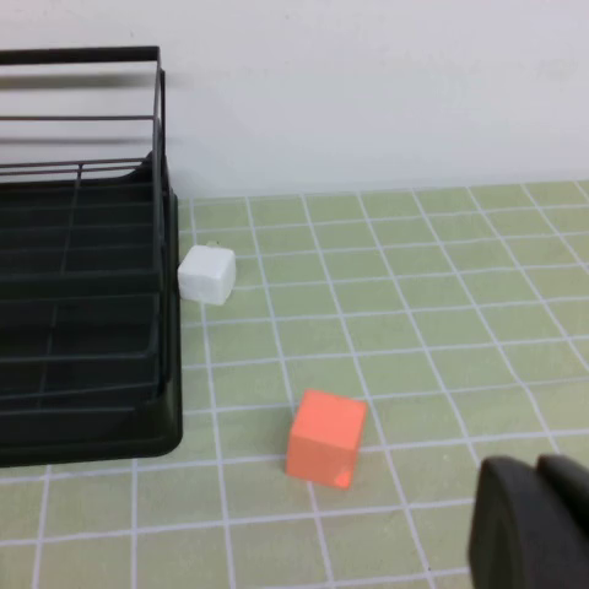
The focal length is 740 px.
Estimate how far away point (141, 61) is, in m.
0.627
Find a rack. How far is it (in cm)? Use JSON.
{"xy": [26, 355], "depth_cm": 48.8}
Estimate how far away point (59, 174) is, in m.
0.678
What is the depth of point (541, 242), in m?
0.619
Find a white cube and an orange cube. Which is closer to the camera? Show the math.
White cube: at (206, 275), depth ~ 54.5 cm
Orange cube: at (327, 436), depth ~ 41.1 cm
Compare the depths: 41.1 < 54.5
Closer: orange cube
